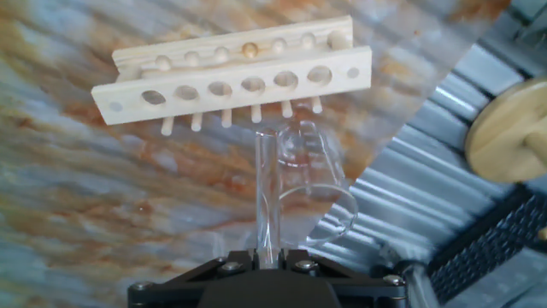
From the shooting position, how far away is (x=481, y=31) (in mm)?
406

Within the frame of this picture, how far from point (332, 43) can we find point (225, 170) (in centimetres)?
21.7

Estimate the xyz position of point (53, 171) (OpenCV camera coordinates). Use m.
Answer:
(-0.276, 0.026, 0.481)

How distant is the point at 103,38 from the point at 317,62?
21.4cm

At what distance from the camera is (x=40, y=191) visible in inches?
19.69

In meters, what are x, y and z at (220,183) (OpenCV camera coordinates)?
(-0.074, 0.044, 0.517)

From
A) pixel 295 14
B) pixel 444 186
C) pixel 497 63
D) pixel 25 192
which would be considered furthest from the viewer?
pixel 444 186

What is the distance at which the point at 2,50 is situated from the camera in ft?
1.238

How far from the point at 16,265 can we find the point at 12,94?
0.320 m

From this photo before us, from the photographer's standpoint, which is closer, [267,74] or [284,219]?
[267,74]

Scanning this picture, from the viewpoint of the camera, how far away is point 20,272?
23.75 inches

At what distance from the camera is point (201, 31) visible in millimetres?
381

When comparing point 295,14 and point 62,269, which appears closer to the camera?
point 295,14

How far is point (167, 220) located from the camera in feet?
1.822

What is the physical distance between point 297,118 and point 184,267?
33.6cm

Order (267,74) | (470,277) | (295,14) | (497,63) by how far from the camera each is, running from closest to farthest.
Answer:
(267,74)
(295,14)
(497,63)
(470,277)

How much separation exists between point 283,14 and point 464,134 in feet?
0.939

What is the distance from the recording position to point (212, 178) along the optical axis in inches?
20.10

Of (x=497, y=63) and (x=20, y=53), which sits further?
(x=497, y=63)

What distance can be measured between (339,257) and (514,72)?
14.86 inches

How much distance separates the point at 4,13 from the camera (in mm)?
355

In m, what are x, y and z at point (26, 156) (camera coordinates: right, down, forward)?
(-0.297, 0.008, 0.463)

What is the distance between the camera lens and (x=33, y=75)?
39.8cm
